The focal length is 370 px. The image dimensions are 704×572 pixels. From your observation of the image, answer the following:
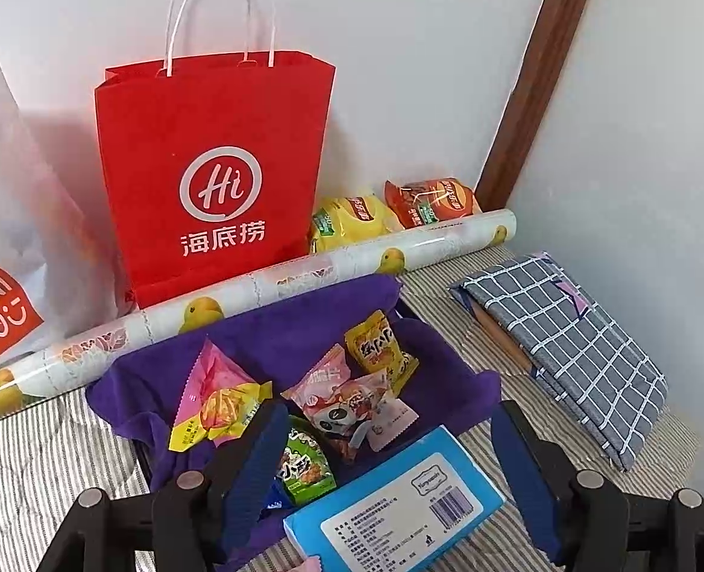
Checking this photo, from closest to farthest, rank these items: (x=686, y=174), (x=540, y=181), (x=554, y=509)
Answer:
(x=554, y=509), (x=686, y=174), (x=540, y=181)

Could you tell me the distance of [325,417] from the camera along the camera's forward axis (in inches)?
11.73

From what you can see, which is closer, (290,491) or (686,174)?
(290,491)

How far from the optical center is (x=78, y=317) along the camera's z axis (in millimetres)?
305

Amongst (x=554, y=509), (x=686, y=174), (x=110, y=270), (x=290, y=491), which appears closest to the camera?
(x=554, y=509)

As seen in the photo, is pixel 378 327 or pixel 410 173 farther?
pixel 410 173

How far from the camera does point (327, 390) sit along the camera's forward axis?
1.025 feet

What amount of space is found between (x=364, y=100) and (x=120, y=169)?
14.03 inches

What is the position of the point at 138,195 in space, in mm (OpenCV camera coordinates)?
(-199, -86, 295)

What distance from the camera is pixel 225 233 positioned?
38.3cm

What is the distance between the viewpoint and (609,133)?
1.671ft

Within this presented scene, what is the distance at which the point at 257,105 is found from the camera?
303 mm

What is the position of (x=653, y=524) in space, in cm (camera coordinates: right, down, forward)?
(6.6, 5.3, 4.8)

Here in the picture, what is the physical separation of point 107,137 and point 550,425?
1.775 ft

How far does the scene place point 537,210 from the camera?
700 mm

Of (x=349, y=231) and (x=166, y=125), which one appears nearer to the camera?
(x=166, y=125)

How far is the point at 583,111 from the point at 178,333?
0.74 metres

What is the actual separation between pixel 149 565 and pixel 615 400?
55.8 cm

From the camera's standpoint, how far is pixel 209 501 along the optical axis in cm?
6.8

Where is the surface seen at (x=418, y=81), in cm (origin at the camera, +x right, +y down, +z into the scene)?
(9.6, -32.3, 51.2)

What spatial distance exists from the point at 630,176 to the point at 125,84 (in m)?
0.73

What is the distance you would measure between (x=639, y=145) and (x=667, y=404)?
450mm

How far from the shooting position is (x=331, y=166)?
1.787ft
